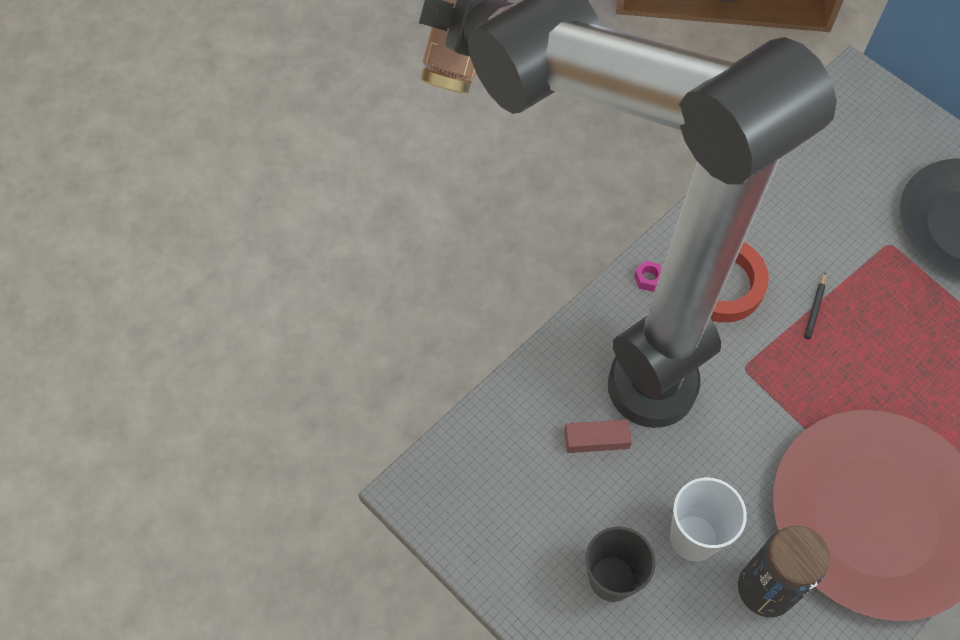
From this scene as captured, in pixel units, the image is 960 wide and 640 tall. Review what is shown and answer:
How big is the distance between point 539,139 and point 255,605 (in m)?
1.188

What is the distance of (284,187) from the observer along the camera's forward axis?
8.204 feet

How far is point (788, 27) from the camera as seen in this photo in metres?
2.716

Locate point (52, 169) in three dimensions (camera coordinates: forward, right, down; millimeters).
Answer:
(2517, -953, -335)

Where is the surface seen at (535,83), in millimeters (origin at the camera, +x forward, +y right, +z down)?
(938, 46, -196)

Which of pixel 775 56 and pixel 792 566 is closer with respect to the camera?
pixel 775 56

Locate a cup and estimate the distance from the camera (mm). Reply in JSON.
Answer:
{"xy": [619, 563], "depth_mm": 1255}

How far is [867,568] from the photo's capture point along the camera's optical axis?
125.4cm

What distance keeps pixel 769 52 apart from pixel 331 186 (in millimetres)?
1739

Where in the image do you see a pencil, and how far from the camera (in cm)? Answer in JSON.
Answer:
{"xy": [815, 308], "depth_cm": 139.7}

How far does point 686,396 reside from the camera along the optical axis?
131.4 centimetres

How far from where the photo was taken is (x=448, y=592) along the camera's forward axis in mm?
2097

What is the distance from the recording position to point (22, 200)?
2.479 metres

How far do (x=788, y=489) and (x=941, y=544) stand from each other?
0.584ft

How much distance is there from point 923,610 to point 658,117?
662mm

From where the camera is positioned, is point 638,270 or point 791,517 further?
point 638,270

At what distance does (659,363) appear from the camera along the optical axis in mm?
1206

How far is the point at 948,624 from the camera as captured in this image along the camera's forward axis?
6.820ft

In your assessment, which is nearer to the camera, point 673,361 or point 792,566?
point 792,566
